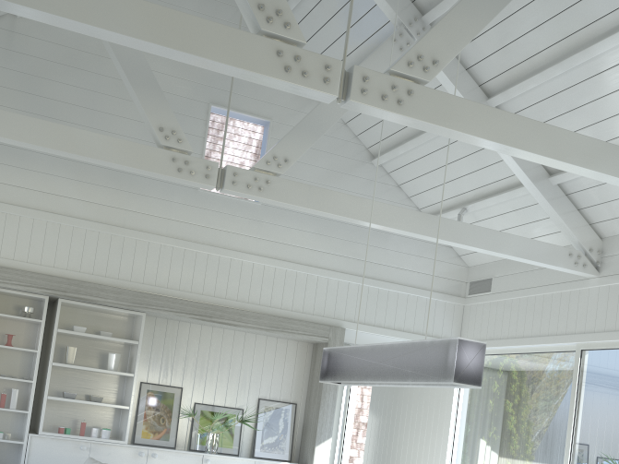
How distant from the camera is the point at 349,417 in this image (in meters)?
12.9

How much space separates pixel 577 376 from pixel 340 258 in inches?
119

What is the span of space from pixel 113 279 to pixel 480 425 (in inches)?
182

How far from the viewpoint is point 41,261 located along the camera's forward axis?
27.5 feet

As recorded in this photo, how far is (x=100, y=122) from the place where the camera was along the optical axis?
888cm

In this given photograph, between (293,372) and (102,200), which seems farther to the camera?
(293,372)

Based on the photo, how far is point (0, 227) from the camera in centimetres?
828

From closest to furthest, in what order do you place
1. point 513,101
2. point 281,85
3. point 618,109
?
point 281,85
point 618,109
point 513,101

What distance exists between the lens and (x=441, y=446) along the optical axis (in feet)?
33.2

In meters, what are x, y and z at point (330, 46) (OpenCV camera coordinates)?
(0.22, -1.97, 9.24)

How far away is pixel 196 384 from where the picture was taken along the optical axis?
30.1ft

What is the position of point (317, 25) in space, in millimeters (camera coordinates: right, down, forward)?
(76, -2163, 9138)

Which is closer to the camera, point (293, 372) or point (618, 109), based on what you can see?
point (618, 109)

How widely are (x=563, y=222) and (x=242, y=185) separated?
3.34 meters

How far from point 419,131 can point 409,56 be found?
14.1 ft

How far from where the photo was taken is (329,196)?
7254mm

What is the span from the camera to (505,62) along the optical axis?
7.69 metres

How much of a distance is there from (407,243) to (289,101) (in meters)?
2.21

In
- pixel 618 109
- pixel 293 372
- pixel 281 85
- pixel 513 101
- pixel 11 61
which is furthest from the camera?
pixel 293 372

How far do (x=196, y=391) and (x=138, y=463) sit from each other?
1.10 metres

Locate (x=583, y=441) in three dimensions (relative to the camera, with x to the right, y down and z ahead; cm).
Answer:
(271, 206, 797)

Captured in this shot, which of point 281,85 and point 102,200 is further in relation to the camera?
point 102,200

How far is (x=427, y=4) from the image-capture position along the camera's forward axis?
785cm
